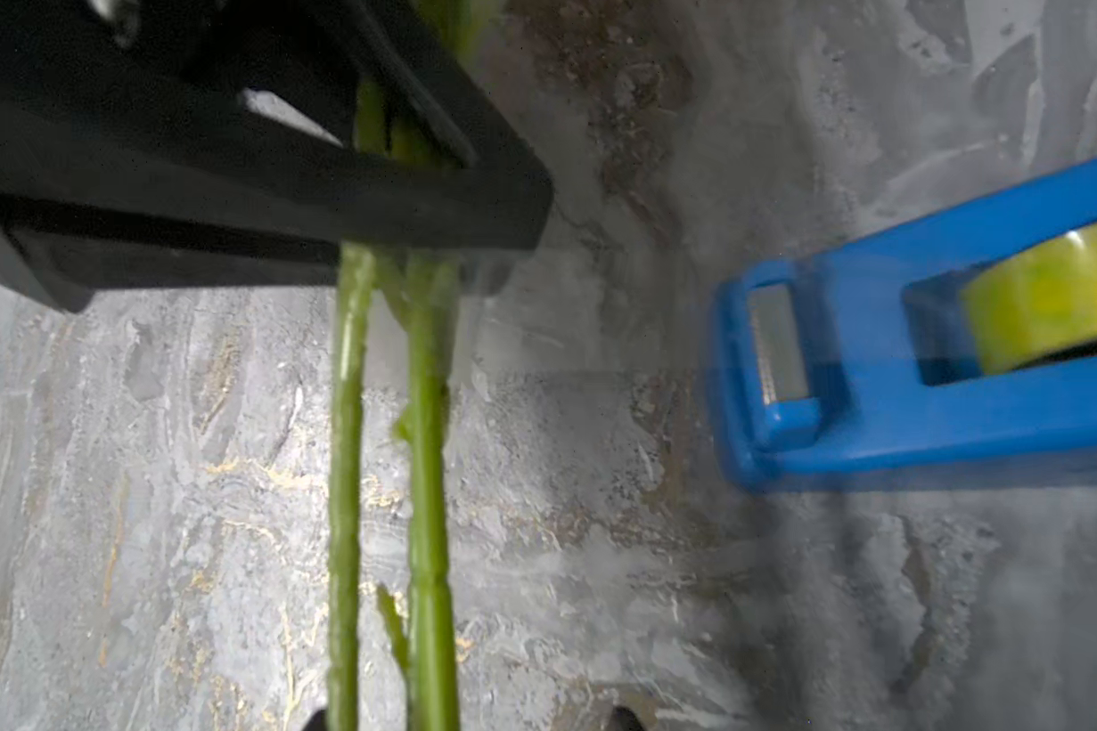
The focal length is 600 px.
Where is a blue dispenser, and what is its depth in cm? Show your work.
Pixel: (1031, 317)
Edges: (1020, 185), (1061, 452)
Apparent size = sqrt((1061 - 1020)^2 + (452 - 185)^2) = 270 px
Real size: about 5.3 cm
Distance = focal length * real size / apparent size = 600 * 5.3 / 270 = 11.8 cm
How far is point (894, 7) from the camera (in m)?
0.18
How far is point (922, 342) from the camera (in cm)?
13.1
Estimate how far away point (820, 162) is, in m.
0.18
